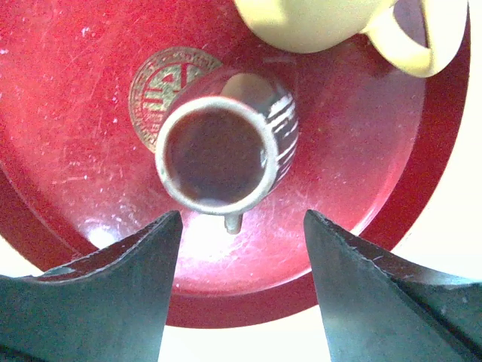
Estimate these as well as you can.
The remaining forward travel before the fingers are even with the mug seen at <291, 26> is 2.3 in.
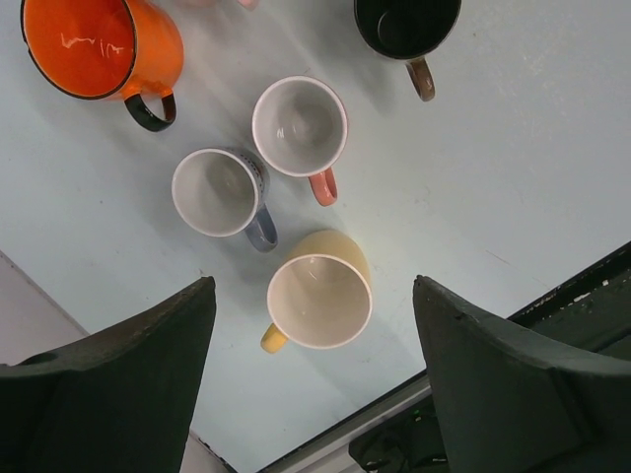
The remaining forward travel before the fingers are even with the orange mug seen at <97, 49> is 10.4 in.
